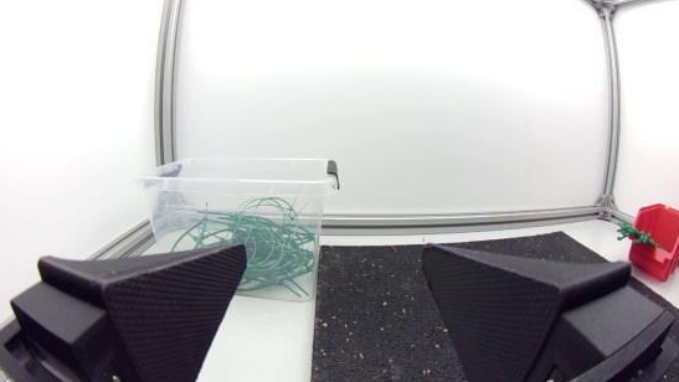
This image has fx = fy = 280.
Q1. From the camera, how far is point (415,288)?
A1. It's roughly 15.1 in from the lens.

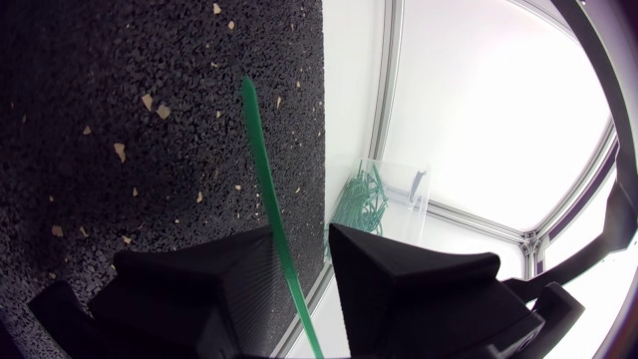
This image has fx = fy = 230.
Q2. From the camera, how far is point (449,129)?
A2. It's roughly 20.8 in from the lens.

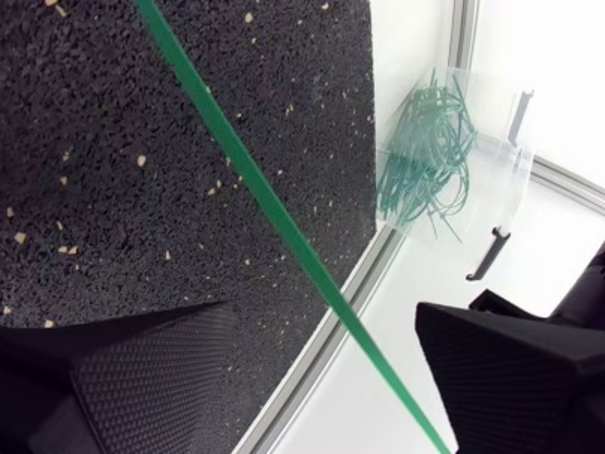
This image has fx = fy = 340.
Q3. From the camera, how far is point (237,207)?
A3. It's roughly 7.8 in from the lens.

